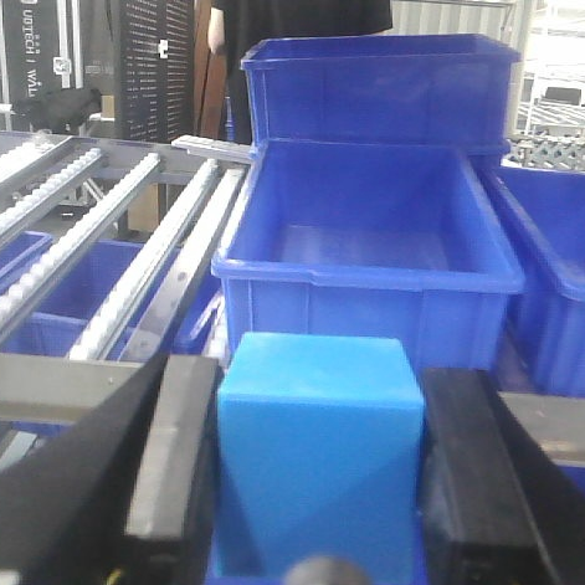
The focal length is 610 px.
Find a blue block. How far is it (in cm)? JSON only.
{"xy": [319, 480], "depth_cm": 10.4}
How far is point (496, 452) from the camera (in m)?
0.09
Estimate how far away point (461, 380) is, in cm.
10.6
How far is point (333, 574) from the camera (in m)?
0.11
